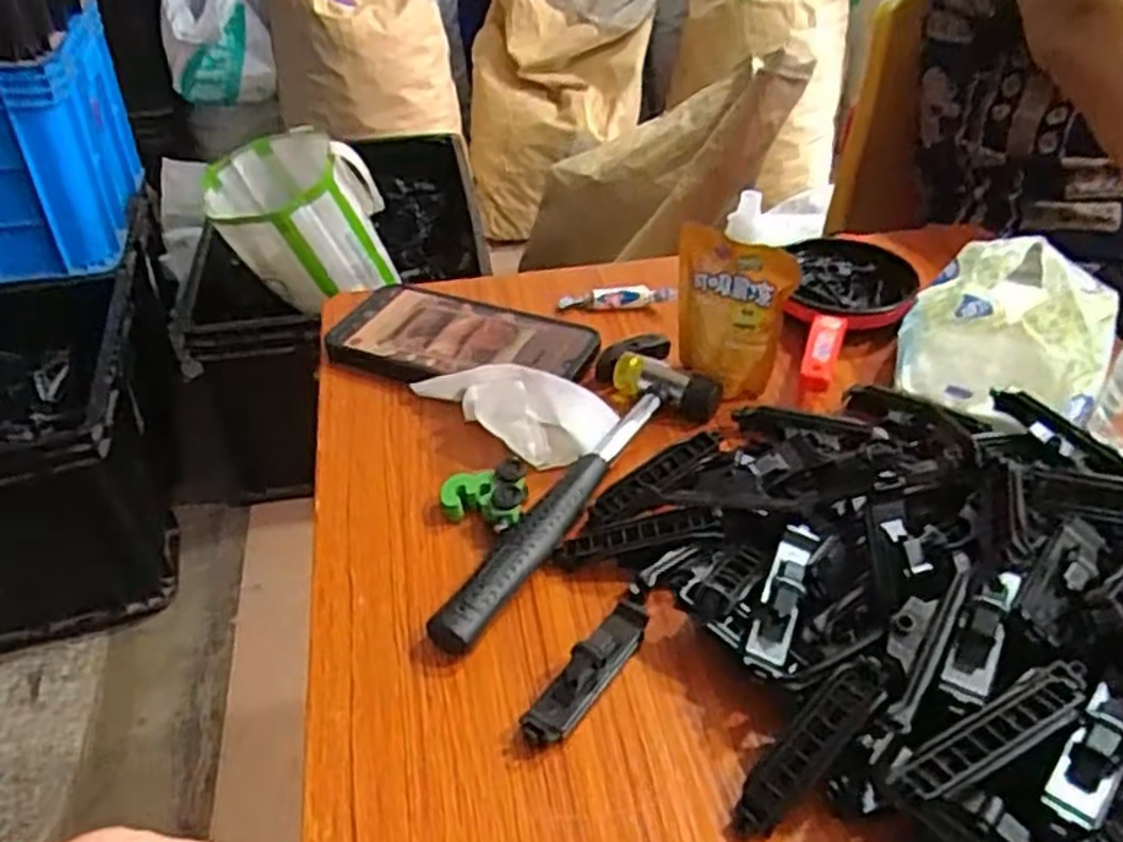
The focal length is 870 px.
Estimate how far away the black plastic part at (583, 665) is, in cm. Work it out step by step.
Edge pixels: (641, 606), (529, 745)
True size across the view: about 7.4 cm
Apparent size = sqrt((641 - 529)^2 + (745 - 606)^2) = 179 px
Distance from the camera = focal length * true size / apparent size = 870 * 7.4 / 179 = 36.0 cm
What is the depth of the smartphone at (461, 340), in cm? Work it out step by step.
Edge pixels: (340, 319), (583, 374)
True size across the view: about 15.3 cm
Apparent size = sqrt((583 - 340)^2 + (374 - 319)^2) = 249 px
Distance from the camera = focal length * true size / apparent size = 870 * 15.3 / 249 = 53.5 cm
